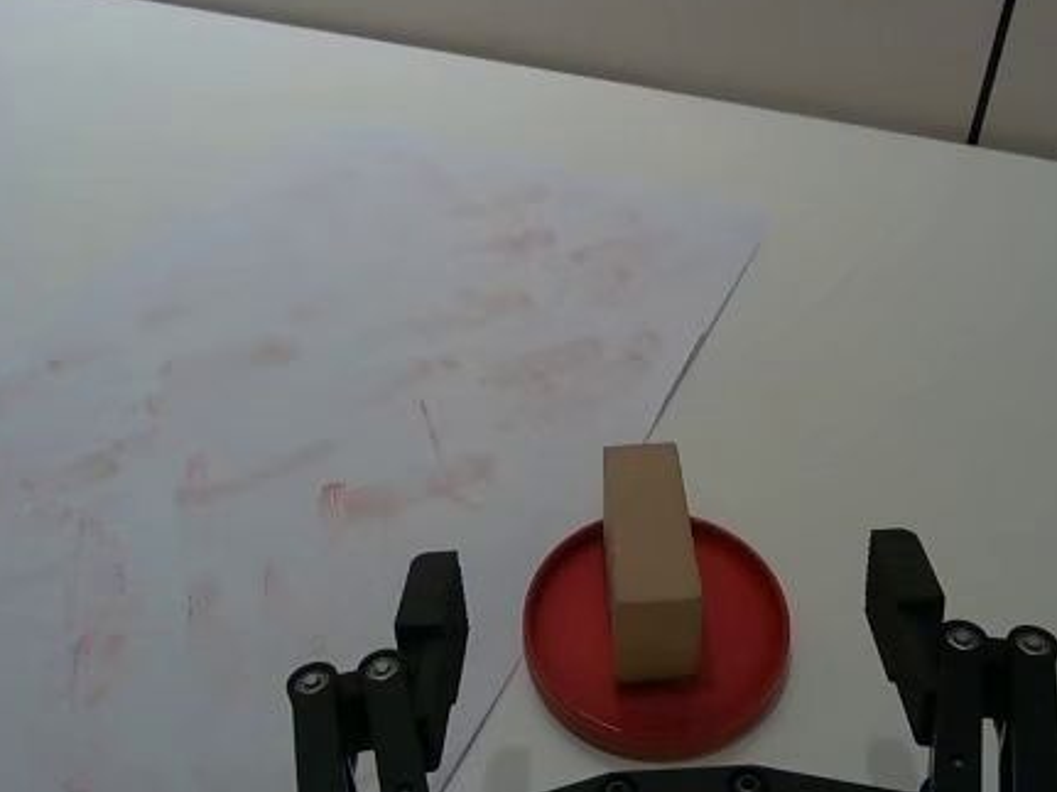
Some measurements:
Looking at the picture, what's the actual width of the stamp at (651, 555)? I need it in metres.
about 0.020 meters

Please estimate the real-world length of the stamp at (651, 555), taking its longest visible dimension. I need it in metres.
about 0.053 meters

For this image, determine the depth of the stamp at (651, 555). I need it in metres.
about 0.209 meters

